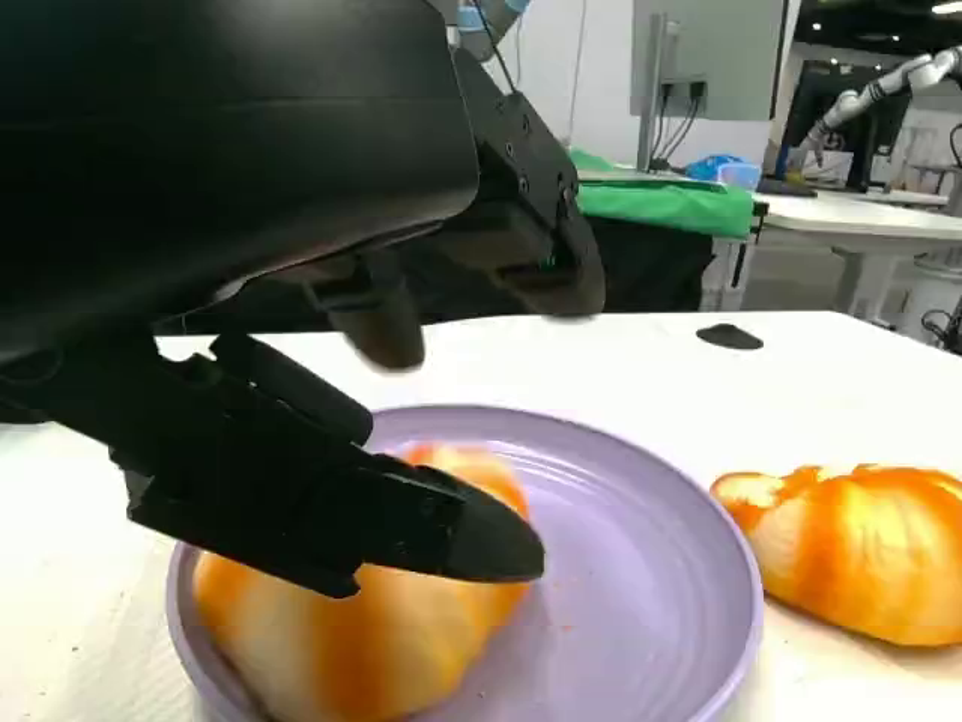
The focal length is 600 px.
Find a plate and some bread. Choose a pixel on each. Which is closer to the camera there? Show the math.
Plate: at (639, 624), depth ≈ 20.5 cm
Bread: at (379, 655), depth ≈ 16.0 cm
Compare the depths: 16.0 < 20.5
Answer: bread
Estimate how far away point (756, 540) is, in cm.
22.4
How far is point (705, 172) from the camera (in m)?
1.231
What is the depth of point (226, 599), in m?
0.169
